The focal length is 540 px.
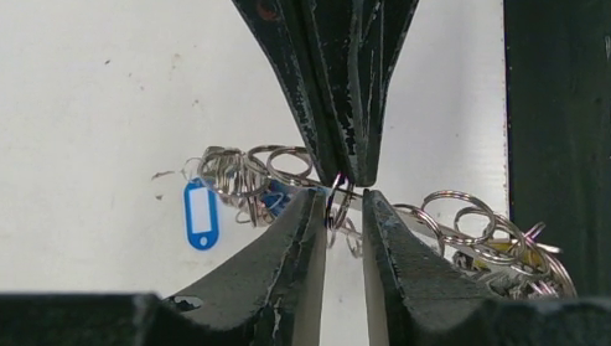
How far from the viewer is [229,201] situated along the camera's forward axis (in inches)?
14.21

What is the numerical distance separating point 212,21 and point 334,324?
0.762ft

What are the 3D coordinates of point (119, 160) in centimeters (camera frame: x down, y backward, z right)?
(-0.9, -39.9, -13.3)

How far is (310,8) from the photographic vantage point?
0.110 meters

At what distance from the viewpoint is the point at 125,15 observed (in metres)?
0.425

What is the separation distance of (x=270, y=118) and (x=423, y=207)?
12.1 centimetres

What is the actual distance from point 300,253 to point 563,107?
0.278 m

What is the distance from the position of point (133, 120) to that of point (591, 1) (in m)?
0.327

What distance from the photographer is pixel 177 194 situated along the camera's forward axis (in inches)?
14.97

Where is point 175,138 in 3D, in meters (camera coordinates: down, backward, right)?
(-0.025, -0.390, -0.092)

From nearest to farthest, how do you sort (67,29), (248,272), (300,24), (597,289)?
(248,272)
(300,24)
(597,289)
(67,29)

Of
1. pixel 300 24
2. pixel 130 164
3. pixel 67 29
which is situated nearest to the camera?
pixel 300 24

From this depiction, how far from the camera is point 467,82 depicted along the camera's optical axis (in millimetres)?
338

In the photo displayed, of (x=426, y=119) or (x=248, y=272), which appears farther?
(x=426, y=119)

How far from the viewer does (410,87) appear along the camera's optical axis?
348 millimetres

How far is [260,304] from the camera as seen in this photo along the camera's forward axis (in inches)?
2.90

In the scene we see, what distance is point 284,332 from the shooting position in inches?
2.64

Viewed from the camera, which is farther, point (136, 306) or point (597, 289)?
point (597, 289)

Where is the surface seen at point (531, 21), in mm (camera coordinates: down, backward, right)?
(-98, -334, 147)

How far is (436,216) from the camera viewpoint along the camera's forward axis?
327mm

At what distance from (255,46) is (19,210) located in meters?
0.213

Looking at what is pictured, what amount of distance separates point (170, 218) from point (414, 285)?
317 millimetres

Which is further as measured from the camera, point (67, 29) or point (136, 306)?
point (67, 29)
